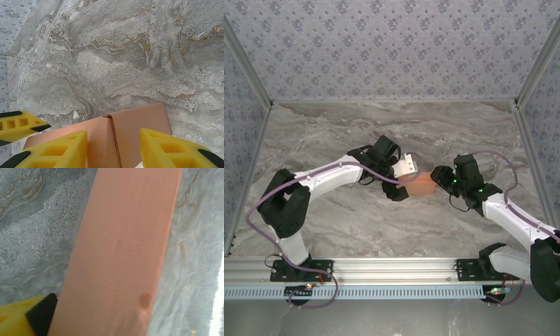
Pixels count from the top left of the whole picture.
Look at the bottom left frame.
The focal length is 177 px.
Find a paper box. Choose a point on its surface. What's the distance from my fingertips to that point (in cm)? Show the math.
Where the fingertips would meet: at (139, 306), depth ≈ 9.3 cm
Paper box: at (126, 244), depth ≈ 7.8 cm
Ahead = object depth − fingertip depth = 7.8 − 9.3 = -1.5 cm
Right of the fingertips ≈ -0.6 cm
Down from the fingertips ≈ -3.3 cm
Distance = √(ahead² + right² + down²) = √((-1.5)² + (-0.6)² + (-3.3)²) = 3.7 cm
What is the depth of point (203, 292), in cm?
17.7
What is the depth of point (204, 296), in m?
0.176
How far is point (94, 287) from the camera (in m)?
0.075
